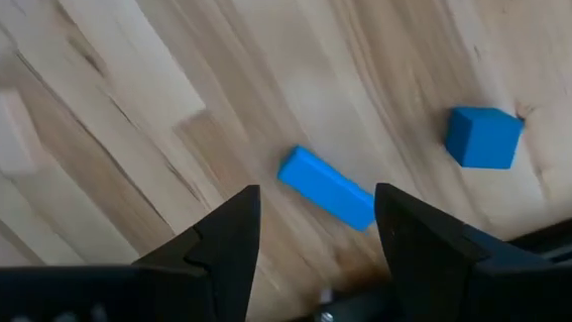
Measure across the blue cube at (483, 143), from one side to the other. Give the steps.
True span: about 3.8 cm
Opposite edges: (482, 167), (485, 107)
Span in pixels = sqrt((485 - 482)^2 + (167 - 107)^2) = 60 px
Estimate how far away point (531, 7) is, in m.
0.188
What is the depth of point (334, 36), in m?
0.203
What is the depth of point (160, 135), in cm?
23.7
